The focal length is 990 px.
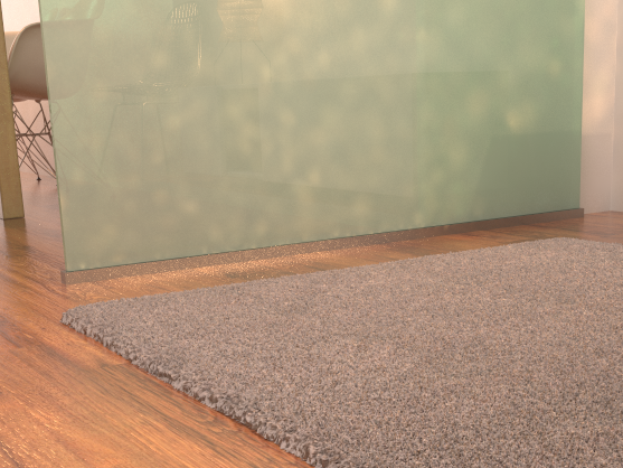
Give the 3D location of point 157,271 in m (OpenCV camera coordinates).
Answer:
(-0.36, 0.09, 2.28)

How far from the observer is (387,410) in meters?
1.15

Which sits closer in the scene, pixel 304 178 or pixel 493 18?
pixel 304 178

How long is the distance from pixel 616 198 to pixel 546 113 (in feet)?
1.38

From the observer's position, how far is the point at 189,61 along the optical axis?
2293 millimetres

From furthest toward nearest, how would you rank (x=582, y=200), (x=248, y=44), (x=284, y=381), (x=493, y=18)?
(x=582, y=200) > (x=493, y=18) > (x=248, y=44) > (x=284, y=381)

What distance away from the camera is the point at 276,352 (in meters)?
1.44

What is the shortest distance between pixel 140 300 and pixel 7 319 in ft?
0.81

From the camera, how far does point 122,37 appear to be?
2.21 meters

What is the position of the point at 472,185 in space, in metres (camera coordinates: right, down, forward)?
(0.45, -0.13, 2.76)

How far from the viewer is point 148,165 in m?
2.26

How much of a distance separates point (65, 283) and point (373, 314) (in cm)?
83

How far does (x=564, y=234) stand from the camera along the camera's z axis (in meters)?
2.64

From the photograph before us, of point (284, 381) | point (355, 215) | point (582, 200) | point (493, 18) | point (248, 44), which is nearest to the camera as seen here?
point (284, 381)

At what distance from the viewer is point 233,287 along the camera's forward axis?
1.96m

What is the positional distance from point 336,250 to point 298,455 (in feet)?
4.85

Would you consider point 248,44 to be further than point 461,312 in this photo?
Yes

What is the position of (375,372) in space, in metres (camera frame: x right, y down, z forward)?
(0.09, 0.19, 1.32)

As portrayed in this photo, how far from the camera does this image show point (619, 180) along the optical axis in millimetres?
3074

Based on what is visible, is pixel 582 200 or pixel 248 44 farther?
pixel 582 200

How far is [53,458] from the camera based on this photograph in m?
1.09

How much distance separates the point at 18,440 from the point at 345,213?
1.49m

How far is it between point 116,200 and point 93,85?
9.9 inches
